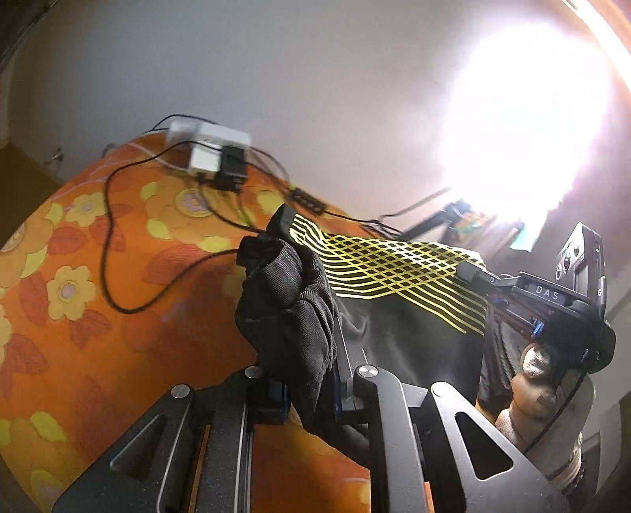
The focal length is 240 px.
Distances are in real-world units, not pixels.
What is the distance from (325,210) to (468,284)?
0.277 meters

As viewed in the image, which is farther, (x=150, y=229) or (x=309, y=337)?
(x=150, y=229)

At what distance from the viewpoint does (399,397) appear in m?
0.065

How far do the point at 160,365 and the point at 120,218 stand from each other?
7.32 inches

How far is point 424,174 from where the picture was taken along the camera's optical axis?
0.415 metres

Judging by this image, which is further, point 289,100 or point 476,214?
point 476,214

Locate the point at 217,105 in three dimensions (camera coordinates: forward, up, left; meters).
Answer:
(0.358, 0.287, 0.172)

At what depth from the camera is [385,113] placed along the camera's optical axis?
347 millimetres

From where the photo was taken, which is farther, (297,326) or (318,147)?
(318,147)

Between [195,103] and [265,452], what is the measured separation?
53.3 cm

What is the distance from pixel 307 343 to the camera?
79 mm

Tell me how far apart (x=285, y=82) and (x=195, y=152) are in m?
0.191

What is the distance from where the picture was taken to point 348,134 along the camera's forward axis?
0.386 metres

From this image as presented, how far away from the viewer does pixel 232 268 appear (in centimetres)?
26.6

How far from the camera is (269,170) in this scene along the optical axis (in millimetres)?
439

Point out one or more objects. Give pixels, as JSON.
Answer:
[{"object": "pants", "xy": [385, 272]}, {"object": "orange flowered cloth", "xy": [79, 285]}]

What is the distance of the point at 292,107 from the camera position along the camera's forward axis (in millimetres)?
360

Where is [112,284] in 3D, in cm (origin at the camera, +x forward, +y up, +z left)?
(17.9, -2.3, 19.5)
